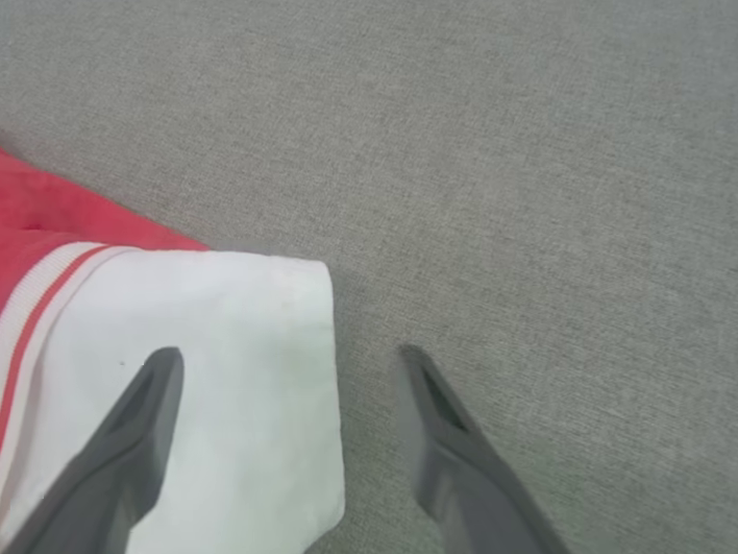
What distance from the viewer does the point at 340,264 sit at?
213 mm

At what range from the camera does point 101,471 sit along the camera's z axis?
0.069m

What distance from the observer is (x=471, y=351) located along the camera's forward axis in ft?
0.655

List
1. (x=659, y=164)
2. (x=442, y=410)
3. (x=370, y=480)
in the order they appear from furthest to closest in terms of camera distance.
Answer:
(x=659, y=164) → (x=370, y=480) → (x=442, y=410)

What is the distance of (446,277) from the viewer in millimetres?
211

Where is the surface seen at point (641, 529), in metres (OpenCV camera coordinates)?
(0.086, 0.080, 0.178)

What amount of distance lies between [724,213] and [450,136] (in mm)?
110

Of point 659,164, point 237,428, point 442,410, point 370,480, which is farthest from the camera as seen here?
point 659,164

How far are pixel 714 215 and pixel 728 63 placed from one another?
0.091 m

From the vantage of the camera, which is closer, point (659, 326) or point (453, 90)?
point (659, 326)

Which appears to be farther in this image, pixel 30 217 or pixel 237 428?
pixel 30 217

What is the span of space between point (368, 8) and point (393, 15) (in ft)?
0.047

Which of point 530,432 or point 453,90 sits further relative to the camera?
point 453,90

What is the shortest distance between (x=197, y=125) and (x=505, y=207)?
0.485 ft

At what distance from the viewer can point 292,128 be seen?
24.3cm

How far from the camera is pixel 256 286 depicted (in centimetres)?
15.2

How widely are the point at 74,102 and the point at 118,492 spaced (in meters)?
0.253

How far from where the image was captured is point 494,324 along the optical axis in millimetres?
204

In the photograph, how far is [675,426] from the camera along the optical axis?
0.625 feet

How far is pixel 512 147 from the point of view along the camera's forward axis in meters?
0.238

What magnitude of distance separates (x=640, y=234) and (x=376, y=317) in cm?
10.8

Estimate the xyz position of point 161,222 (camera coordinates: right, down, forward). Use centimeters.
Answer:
(-9.3, -2.4, 22.0)

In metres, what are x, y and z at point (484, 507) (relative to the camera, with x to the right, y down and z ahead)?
(0.016, 0.032, 0.076)
